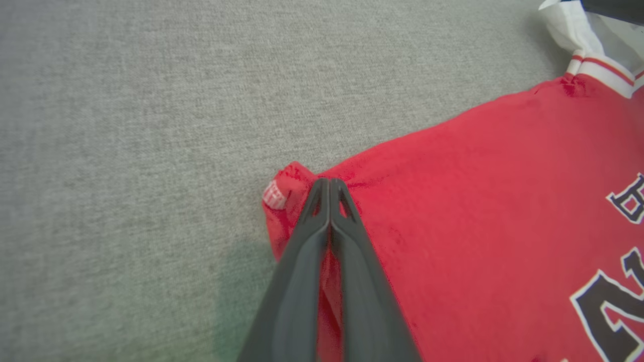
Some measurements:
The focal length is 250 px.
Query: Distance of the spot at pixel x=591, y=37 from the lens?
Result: 0.179 metres
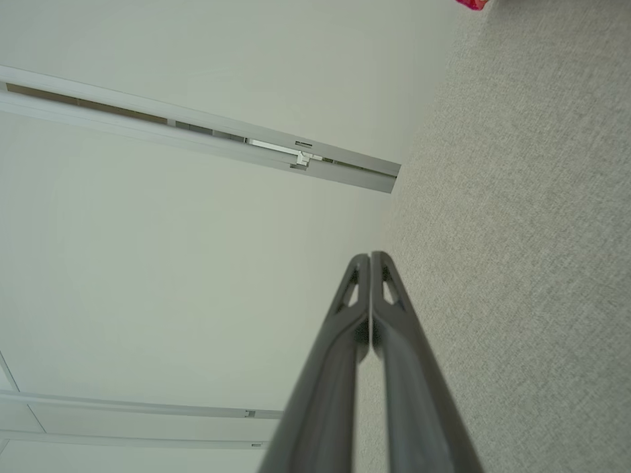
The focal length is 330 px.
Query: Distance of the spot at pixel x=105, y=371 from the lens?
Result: 1.093 metres
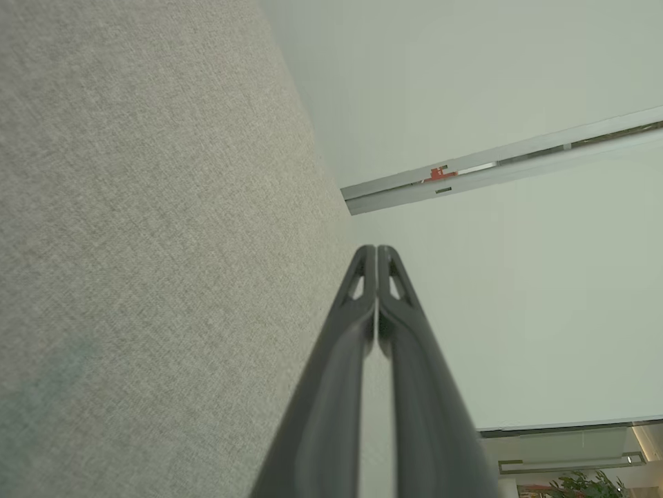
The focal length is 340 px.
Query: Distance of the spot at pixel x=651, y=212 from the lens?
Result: 0.644 metres
